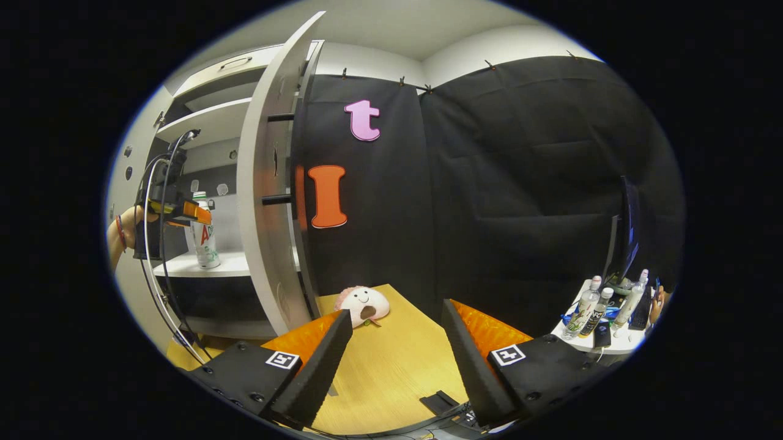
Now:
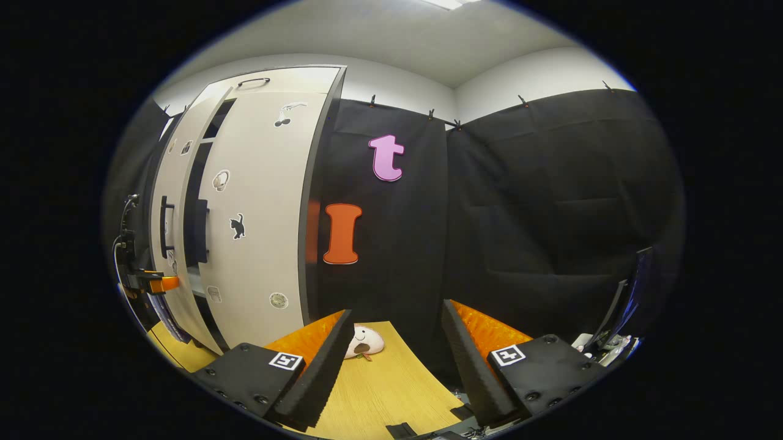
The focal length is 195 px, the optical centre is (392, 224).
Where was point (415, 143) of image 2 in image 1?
[389, 106]
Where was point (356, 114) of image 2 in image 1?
[329, 86]
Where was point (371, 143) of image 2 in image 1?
[346, 108]
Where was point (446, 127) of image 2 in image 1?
[418, 91]
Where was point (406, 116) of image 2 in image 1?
[378, 84]
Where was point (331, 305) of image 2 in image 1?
[327, 270]
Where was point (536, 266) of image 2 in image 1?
[525, 208]
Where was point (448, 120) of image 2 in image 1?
[418, 85]
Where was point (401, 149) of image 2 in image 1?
[376, 111]
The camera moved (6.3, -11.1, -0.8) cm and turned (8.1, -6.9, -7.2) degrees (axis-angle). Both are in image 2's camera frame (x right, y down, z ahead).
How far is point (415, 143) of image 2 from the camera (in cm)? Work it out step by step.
In image 1: (389, 106)
Lens distortion: too large to triangulate
Estimated depth ≈ 116.7 cm
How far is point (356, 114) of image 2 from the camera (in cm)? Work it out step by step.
In image 1: (329, 86)
Lens distortion: too large to triangulate
Estimated depth ≈ 102.5 cm
